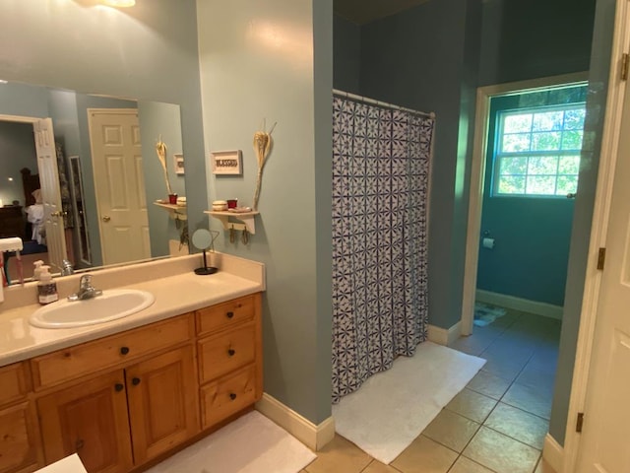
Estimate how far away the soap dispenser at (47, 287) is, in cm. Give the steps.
Edge pixels: (46, 265), (48, 304)
Real span ~ 18.8 cm
Apparent span = sqrt((48 - 46)**2 + (304 - 265)**2) = 39 px
Focal length ~ 350 px
Depth = focal length * real span / apparent span = 350 * 18.8 / 39 = 168.7 cm
